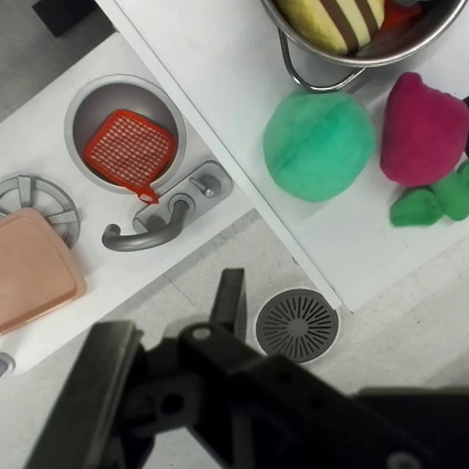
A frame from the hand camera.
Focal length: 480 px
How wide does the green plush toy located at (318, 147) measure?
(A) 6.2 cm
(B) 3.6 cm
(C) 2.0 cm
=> A
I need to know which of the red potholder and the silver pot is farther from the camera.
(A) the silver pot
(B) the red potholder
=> B
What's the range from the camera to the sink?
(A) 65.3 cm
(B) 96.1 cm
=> A
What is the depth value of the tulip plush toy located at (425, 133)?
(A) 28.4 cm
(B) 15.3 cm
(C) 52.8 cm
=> A
